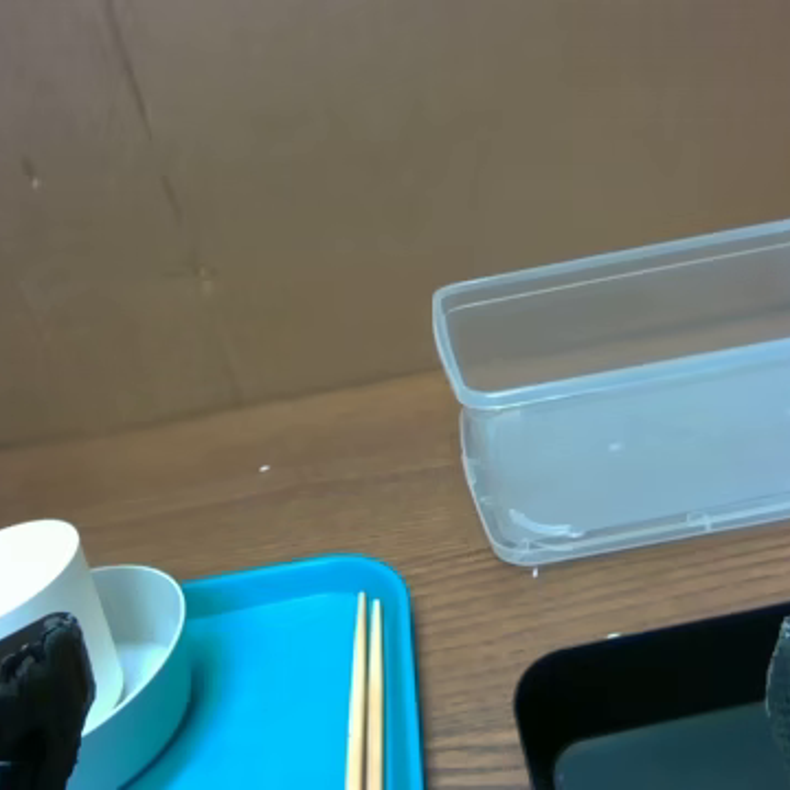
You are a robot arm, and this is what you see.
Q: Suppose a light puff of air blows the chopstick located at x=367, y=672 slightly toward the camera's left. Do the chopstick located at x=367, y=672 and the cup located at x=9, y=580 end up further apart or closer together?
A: Closer together
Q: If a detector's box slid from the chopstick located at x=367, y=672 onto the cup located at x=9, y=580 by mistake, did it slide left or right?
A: Left
